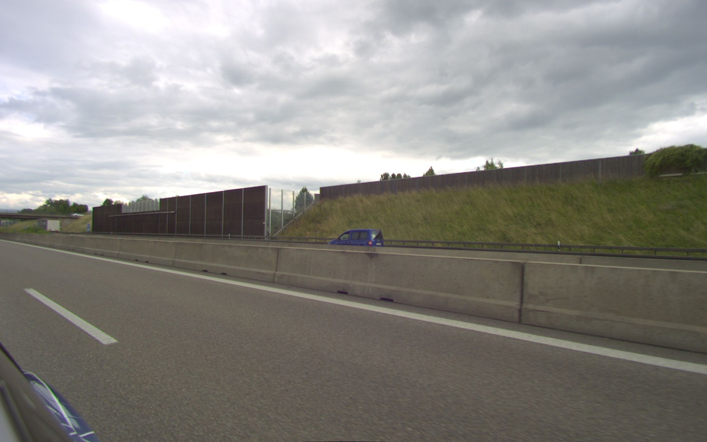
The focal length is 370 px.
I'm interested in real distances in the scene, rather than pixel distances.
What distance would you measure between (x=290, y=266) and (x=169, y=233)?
60.8 m

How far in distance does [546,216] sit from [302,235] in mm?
26949

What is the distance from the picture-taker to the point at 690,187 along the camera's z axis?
86.9 feet

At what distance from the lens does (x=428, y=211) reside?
127 ft

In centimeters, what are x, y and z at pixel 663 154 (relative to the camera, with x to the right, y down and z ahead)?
(2426, -484, 2827)

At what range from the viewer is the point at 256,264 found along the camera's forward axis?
32.7ft

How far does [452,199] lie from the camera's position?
38585 mm

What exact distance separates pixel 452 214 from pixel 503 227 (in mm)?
6460

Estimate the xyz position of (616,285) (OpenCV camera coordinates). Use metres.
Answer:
(3.47, 0.82, 4.74)

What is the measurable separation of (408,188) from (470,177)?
25.1 ft

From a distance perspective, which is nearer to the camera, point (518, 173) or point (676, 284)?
point (676, 284)

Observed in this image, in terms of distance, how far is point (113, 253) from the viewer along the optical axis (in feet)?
58.3

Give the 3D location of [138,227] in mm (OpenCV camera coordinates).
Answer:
(-41058, 1359, 72095)

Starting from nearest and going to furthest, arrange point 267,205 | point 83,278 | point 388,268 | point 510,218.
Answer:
point 388,268
point 83,278
point 510,218
point 267,205

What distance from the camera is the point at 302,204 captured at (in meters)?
59.5

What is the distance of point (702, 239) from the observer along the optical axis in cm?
2182

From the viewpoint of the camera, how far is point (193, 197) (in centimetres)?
5738

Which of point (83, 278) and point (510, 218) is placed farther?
point (510, 218)

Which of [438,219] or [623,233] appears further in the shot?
[438,219]

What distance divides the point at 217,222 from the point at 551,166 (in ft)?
138

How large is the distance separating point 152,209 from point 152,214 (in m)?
1.60

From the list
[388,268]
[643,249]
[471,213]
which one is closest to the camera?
[388,268]

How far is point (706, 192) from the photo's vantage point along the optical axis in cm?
2522
